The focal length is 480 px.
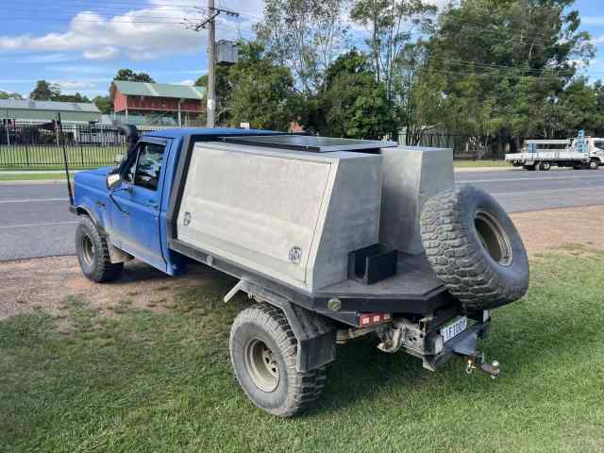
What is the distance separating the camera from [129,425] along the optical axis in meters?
3.21

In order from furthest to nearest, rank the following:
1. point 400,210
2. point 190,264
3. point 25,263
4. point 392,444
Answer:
point 25,263 → point 190,264 → point 400,210 → point 392,444

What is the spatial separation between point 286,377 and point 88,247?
4.07 metres

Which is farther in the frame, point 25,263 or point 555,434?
point 25,263

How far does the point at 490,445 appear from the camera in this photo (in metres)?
3.07

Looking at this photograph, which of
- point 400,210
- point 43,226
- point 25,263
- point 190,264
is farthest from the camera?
point 43,226

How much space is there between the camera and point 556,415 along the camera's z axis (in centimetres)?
339

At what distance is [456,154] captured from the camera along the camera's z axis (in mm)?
41875

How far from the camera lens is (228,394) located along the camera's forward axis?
3.64m

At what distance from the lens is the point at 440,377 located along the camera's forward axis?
3934 mm

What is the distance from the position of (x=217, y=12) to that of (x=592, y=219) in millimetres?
17864

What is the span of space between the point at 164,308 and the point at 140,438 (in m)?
2.34

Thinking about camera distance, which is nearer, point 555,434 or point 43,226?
point 555,434

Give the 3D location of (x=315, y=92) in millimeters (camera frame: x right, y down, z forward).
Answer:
(890, -8686, 30906)

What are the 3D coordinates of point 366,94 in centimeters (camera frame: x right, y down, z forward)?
(396, -807, 2911)

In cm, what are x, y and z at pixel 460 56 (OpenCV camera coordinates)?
(1497, -1613, 4500)

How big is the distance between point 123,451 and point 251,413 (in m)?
0.87

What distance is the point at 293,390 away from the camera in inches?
125

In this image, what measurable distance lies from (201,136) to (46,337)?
2.41 m

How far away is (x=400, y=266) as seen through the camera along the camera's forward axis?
11.5 ft

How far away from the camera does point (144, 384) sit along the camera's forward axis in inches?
146

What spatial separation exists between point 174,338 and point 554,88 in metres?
50.7

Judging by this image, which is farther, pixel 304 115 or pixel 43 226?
pixel 304 115
